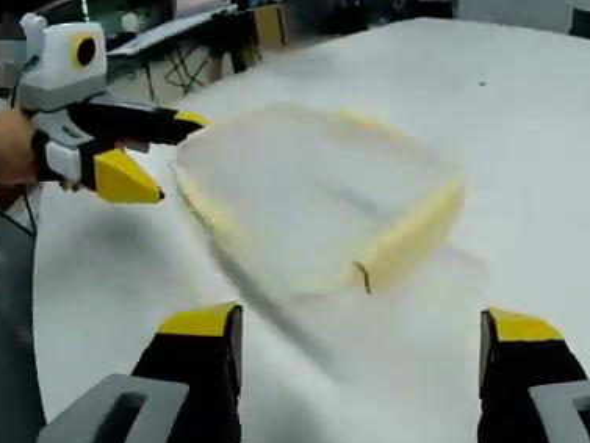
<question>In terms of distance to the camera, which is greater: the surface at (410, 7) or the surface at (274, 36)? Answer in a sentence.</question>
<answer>Between the surface at (274, 36) and the surface at (410, 7), the one that lies farther from the camera is the surface at (274, 36).</answer>
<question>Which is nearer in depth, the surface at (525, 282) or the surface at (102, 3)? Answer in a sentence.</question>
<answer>In the depth comparison of the surface at (525, 282) and the surface at (102, 3), the closer one is the surface at (525, 282).</answer>
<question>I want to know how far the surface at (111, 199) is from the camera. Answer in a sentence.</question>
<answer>The z-distance from the camera to the surface at (111, 199) is 7.2 inches.</answer>
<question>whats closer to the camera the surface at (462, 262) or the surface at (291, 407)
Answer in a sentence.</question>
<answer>Between the surface at (462, 262) and the surface at (291, 407), the one that comes first in depth is the surface at (291, 407).</answer>
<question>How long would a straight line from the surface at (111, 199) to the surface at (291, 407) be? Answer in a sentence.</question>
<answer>The surface at (111, 199) and the surface at (291, 407) are 6.0 inches apart.</answer>
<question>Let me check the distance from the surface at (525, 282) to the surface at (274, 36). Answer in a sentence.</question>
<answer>The surface at (525, 282) and the surface at (274, 36) sit about 213.7 inches from each other.</answer>
